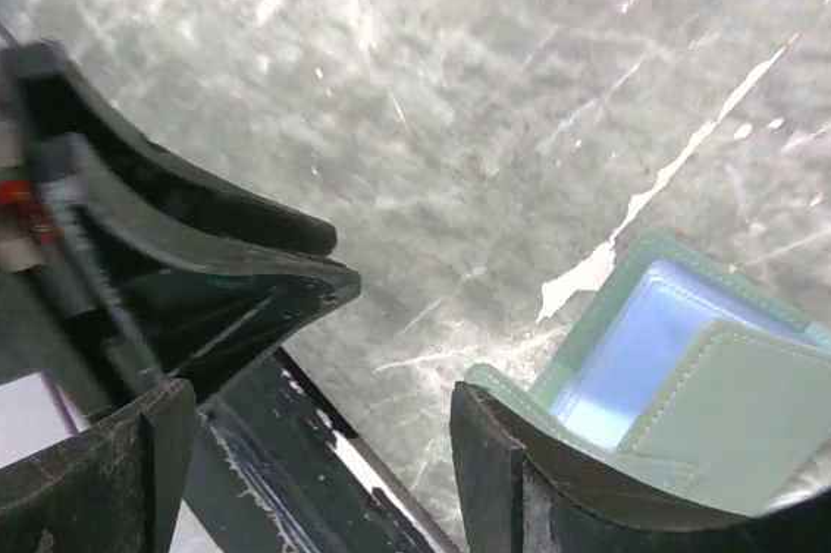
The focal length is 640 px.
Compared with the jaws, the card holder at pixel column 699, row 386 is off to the right.
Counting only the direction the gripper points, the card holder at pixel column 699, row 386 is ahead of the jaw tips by 0.9 cm.
